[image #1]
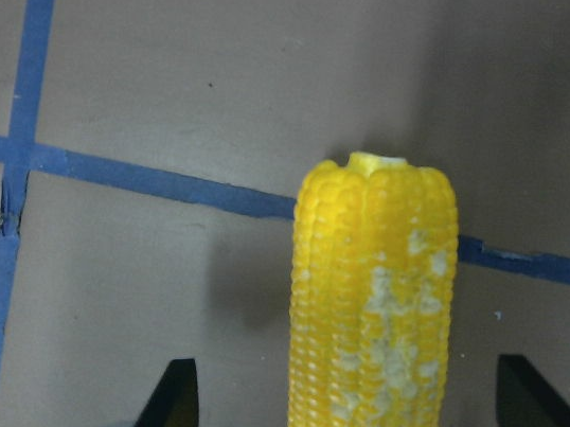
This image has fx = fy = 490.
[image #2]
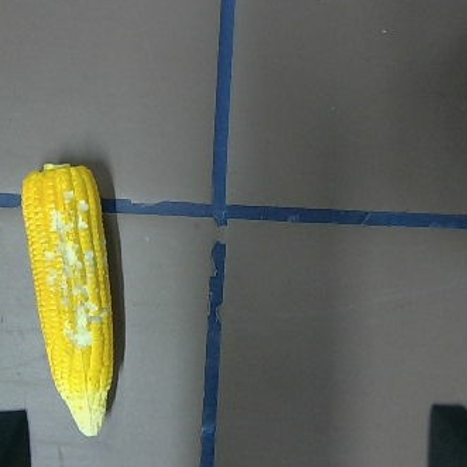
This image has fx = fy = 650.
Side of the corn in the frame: left.
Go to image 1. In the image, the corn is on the right.
